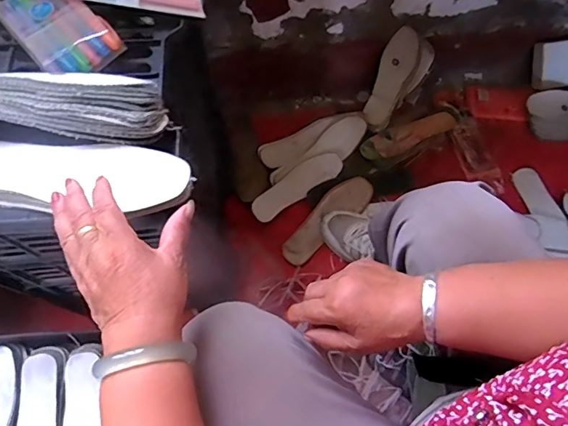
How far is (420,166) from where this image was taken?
3.145 feet

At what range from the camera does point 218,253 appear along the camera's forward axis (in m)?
0.884

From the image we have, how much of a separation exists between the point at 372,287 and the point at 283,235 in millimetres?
523

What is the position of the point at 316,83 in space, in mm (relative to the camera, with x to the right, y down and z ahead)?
(72, -289, 1013)

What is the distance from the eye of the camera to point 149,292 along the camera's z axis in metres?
0.345

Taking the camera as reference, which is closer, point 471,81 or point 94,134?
point 94,134

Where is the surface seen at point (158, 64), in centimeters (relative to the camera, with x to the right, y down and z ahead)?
(-13.9, -16.6, 51.5)

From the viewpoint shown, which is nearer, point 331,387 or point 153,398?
point 153,398

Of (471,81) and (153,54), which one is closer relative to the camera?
(153,54)

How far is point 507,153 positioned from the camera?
0.959 meters

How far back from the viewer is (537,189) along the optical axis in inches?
36.75

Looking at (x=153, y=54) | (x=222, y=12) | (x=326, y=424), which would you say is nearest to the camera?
(x=326, y=424)

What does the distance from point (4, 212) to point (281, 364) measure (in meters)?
0.298

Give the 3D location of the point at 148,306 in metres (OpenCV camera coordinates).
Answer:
(-0.100, 0.070, 0.345)

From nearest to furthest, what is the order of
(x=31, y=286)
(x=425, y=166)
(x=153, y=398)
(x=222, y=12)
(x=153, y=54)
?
(x=153, y=398)
(x=153, y=54)
(x=31, y=286)
(x=222, y=12)
(x=425, y=166)

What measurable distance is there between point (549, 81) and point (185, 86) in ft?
2.701

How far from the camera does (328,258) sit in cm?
89.6

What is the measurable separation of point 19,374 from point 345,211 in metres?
0.601

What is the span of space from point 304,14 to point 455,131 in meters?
0.414

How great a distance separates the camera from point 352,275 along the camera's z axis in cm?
40.1

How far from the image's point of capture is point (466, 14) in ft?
2.927

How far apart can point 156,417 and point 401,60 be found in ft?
2.782

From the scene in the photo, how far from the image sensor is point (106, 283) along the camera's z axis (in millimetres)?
351
